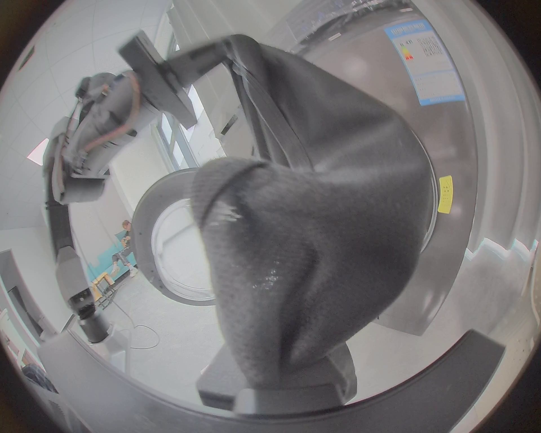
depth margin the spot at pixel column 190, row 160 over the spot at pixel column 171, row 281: 2.0 m.
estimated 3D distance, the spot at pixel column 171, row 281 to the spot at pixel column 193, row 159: 2.6 m.
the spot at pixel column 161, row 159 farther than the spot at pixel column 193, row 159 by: 0.7 m.
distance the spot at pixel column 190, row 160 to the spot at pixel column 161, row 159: 1.5 m.
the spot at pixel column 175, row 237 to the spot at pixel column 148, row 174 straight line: 3.8 m.
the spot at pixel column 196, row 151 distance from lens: 2.2 m.
